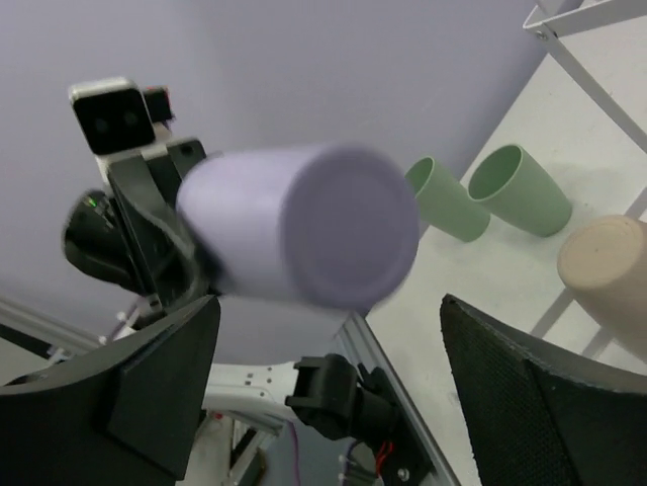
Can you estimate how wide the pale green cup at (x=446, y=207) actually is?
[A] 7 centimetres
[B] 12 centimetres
[A]

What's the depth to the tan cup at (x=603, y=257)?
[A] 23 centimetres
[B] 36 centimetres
[A]

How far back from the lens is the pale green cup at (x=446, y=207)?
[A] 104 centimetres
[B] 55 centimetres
[B]

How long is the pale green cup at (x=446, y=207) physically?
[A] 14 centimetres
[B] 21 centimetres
[A]

